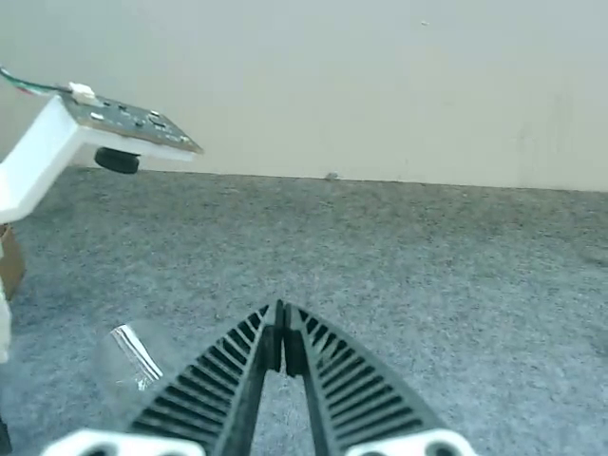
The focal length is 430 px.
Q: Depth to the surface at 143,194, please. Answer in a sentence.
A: The camera is 41.2 cm from the surface at 143,194.
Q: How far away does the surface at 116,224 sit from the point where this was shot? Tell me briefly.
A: About 36.8 cm from the camera.
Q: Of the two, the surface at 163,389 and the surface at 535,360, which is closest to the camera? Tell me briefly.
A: The surface at 163,389.
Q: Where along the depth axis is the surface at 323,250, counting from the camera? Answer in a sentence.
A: It's about 34.8 cm away.
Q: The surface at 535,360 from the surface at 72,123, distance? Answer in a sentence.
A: It comes to 27.2 cm.
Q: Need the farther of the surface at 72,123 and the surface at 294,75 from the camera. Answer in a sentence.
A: The surface at 294,75 is the farther one.
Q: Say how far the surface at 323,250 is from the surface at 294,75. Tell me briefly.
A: Estimated: 16.8 cm.
